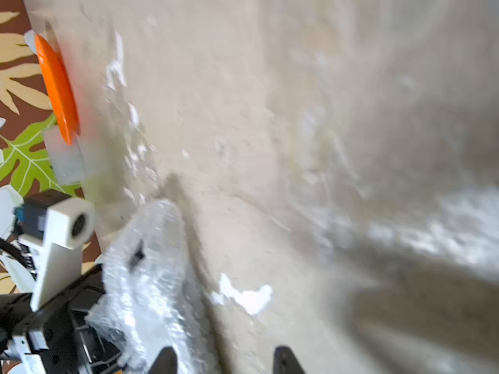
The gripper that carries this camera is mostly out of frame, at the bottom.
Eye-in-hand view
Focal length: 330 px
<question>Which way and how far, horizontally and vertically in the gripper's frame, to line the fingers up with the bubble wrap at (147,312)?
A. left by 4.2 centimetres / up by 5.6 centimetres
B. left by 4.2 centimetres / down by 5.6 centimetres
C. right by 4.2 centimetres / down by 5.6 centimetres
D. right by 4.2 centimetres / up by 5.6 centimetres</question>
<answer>B</answer>
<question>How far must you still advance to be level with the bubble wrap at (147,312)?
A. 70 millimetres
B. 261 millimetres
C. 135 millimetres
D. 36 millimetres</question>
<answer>A</answer>
